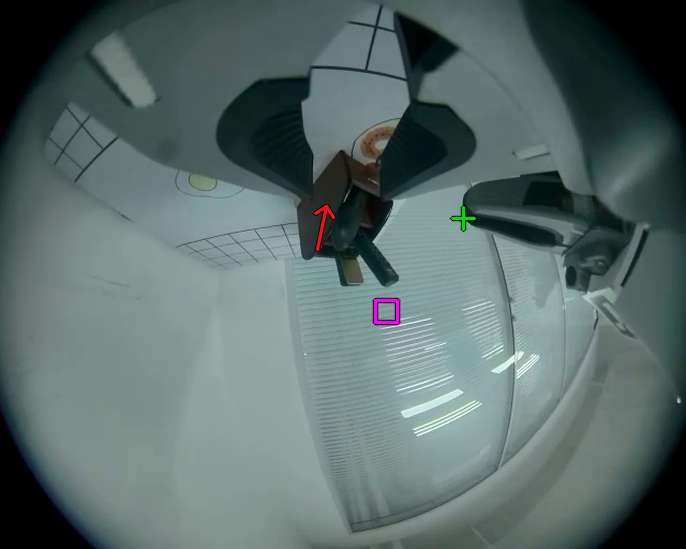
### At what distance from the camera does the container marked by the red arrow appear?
Along the camera's viewing axis, the container marked by the red arrow is 0.234 m out.

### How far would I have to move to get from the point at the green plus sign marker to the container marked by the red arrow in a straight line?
Taking depth into account, the point at the green plus sign marker and the container marked by the red arrow are 0.918 m apart.

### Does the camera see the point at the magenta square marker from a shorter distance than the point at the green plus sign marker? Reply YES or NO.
YES.

